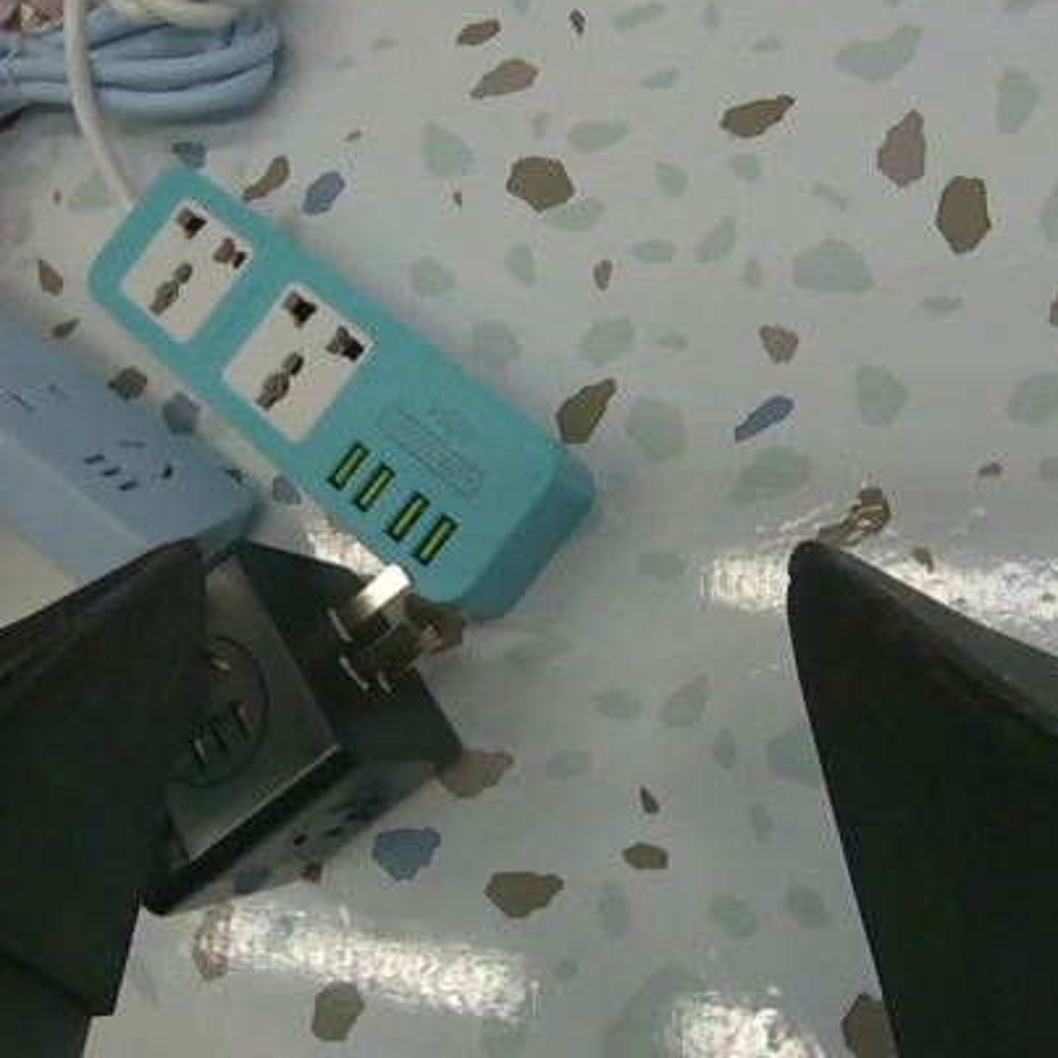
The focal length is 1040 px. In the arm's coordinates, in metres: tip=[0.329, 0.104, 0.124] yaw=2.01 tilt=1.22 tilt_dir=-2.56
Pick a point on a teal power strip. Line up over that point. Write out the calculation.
Teal power strip: at (444, 479)
Where the gripper would land: (663, 655)
Gap right in the image ≈ -0.044 m
Gap up in the image ≈ 0.040 m
Image right, in the arm's axes = (cos(yaw), sin(yaw)) = (cos(2.01), sin(2.01)) = (-0.425, 0.905)
Image up, in the arm's axes = (-sin(yaw), cos(yaw)) = (-0.905, -0.425)
Move = gap right * image right + gap up * image up = -0.044 * (-0.425, 0.905) + 0.040 * (-0.905, -0.425) = (-0.018, -0.057) m
Target = tip + move = (0.329, 0.104) + (-0.018, -0.057) = (0.311, 0.047) m
Length of the move = sqrt((-0.018)^2 + (-0.057)^2) = 0.060 m
Lined up already (within 0.02 m)? 0.060 >= 0.02, so no
